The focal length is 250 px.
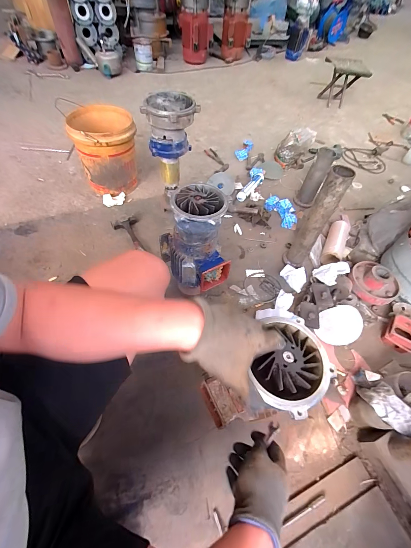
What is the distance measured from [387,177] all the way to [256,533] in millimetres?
2109

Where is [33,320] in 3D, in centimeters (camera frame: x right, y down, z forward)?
(-21.5, 5.8, 31.4)

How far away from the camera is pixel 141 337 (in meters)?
0.313

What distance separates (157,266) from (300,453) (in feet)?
2.291

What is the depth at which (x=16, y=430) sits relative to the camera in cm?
31.0

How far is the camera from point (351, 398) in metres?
0.840

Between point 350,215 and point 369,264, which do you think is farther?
point 350,215

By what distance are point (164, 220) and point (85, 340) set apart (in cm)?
100.7

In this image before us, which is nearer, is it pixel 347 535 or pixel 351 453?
pixel 347 535

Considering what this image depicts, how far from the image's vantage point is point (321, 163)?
123.8 centimetres

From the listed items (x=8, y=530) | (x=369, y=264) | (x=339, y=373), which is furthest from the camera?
(x=369, y=264)

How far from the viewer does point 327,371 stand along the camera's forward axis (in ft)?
1.458

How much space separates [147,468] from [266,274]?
0.814 metres

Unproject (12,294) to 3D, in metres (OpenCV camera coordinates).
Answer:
(-0.233, 0.025, 0.304)

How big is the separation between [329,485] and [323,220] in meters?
0.827

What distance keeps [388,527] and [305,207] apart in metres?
1.304

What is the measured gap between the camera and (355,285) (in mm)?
1051

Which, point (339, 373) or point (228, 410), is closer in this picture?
point (228, 410)

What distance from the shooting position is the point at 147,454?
71.4cm

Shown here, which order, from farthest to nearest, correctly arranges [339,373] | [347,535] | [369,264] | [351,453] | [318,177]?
[318,177] > [369,264] > [339,373] > [351,453] > [347,535]

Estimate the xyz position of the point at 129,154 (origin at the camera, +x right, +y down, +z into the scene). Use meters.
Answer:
(-0.385, -0.601, 1.267)

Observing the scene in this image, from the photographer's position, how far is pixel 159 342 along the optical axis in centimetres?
31.3

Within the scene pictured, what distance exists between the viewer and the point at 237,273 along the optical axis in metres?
1.126
